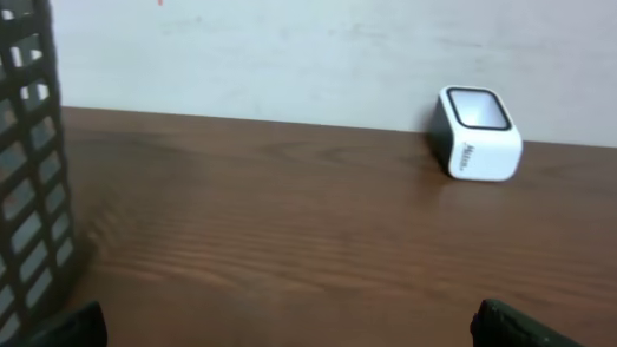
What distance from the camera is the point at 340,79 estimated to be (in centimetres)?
59.0

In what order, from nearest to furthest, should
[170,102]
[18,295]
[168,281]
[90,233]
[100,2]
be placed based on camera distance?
1. [18,295]
2. [168,281]
3. [90,233]
4. [100,2]
5. [170,102]

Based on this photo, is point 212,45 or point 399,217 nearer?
point 399,217

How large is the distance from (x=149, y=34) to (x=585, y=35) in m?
0.63

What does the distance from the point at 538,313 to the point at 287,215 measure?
0.24 meters

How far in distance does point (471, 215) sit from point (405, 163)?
12.2 centimetres

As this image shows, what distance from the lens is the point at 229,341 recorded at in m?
0.26

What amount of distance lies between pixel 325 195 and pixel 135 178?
0.22 metres

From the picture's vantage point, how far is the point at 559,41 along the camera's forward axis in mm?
590

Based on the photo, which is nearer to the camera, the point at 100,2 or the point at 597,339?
the point at 597,339

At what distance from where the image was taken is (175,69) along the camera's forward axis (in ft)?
1.85

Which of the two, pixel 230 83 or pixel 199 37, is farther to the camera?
pixel 230 83

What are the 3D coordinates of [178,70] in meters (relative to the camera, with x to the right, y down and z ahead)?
(-0.193, -0.153, 0.563)

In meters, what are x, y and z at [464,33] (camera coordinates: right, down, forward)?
(0.224, -0.202, 0.571)

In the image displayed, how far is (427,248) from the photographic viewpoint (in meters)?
0.38

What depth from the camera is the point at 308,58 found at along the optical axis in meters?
0.57

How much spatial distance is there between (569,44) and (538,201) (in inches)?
10.58

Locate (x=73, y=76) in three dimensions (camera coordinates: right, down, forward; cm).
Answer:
(-35.3, -14.6, 55.7)

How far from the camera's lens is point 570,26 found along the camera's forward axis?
0.58m

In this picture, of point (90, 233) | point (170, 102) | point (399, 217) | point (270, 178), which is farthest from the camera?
point (170, 102)

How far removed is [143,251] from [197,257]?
4.8 centimetres

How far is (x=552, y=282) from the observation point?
14.14 inches

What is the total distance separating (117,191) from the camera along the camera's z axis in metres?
0.40
